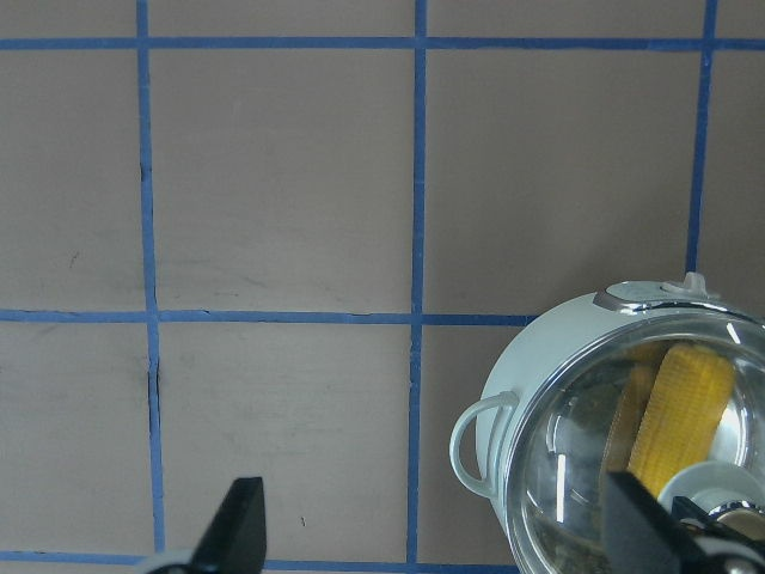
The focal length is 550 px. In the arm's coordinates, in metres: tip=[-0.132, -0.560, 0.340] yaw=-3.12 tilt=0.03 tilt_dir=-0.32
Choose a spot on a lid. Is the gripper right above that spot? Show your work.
Lid: at (662, 397)
Where the gripper would land: (412, 317)
Offset right in the picture: about 0.187 m
Offset up in the picture: about -0.049 m
Picture right, in the arm's axes = (cos(yaw), sin(yaw)) = (cos(-3.12), sin(-3.12)) = (-1.000, -0.022)
Picture up, in the arm's axes = (-sin(yaw), cos(yaw)) = (0.022, -1.000)
Move = offset right * picture right + offset up * picture up = 0.187 * (-1.000, -0.022) + (-0.049) * (0.022, -1.000) = (-0.188, 0.045) m
Goal = tip + move = (-0.132, -0.560) + (-0.188, 0.045) = (-0.320, -0.515) m
Length of the move = sqrt((-0.188)^2 + 0.045^2) = 0.193 m
Lined up (within 0.02 m)? 0.193 >= 0.02, so no
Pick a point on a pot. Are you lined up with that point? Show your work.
Pot: at (532, 419)
Where the gripper would land: (412, 317)
Offset right in the picture: about 0.078 m
Offset up in the picture: about -0.049 m
Picture right, in the arm's axes = (cos(yaw), sin(yaw)) = (cos(-3.12), sin(-3.12)) = (-1.000, -0.022)
Picture up, in the arm's axes = (-sin(yaw), cos(yaw)) = (0.022, -1.000)
Move = offset right * picture right + offset up * picture up = 0.078 * (-1.000, -0.022) + (-0.049) * (0.022, -1.000) = (-0.079, 0.047) m
Goal = tip + move = (-0.132, -0.560) + (-0.079, 0.047) = (-0.211, -0.513) m
Length of the move = sqrt((-0.079)^2 + 0.047^2) = 0.092 m
Lined up (within 0.02 m)? 0.092 >= 0.02, so no
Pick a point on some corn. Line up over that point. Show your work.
Corn: at (691, 391)
Where the gripper would land: (412, 317)
Offset right in the picture: about 0.202 m
Offset up in the picture: about -0.041 m
Picture right, in the arm's axes = (cos(yaw), sin(yaw)) = (cos(-3.12), sin(-3.12)) = (-1.000, -0.022)
Picture up, in the arm's axes = (-sin(yaw), cos(yaw)) = (0.022, -1.000)
Move = offset right * picture right + offset up * picture up = 0.202 * (-1.000, -0.022) + (-0.041) * (0.022, -1.000) = (-0.203, 0.037) m
Goal = tip + move = (-0.132, -0.560) + (-0.203, 0.037) = (-0.335, -0.523) m
Length of the move = sqrt((-0.203)^2 + 0.037^2) = 0.206 m
Lined up before the move (within 0.02 m)? 0.206 >= 0.02, so no
